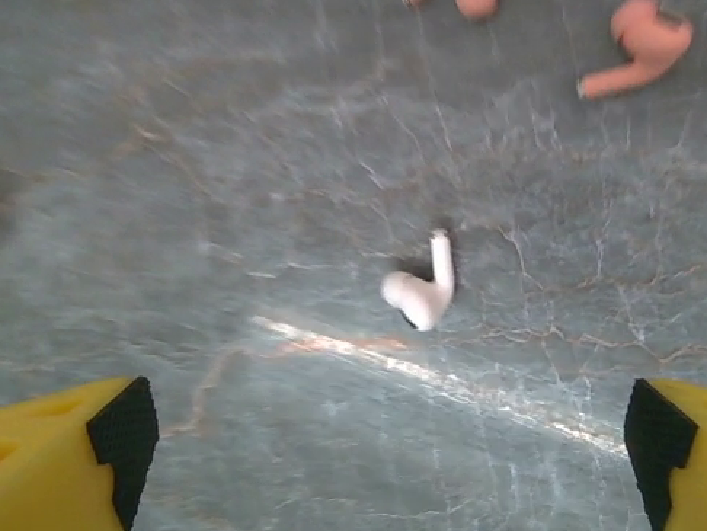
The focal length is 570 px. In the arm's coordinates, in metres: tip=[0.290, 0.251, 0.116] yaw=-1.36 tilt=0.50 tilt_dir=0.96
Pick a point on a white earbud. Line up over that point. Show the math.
White earbud: at (421, 300)
Going straight down, the gripper lands at: (493, 269)
Gap right in the image ≈ -0.021 m
Gap up in the image ≈ -0.010 m
Image right, in the arm's axes = (cos(yaw), sin(yaw)) = (cos(-1.36), sin(-1.36)) = (0.209, -0.978)
Image up, in the arm's axes = (-sin(yaw), cos(yaw)) = (0.978, 0.209)
Move = gap right × image right + gap up × image up = -0.021 × (0.209, -0.978) + (-0.010) × (0.978, 0.209) = (-0.014, 0.018) m
Goal = tip + move = (0.290, 0.251) + (-0.014, 0.018) = (0.276, 0.269) m
Length of the move = √((-0.014)² + 0.018²) = 0.023 m
Already lined up (within 0.02 m)? 0.023 ≥ 0.02, so no
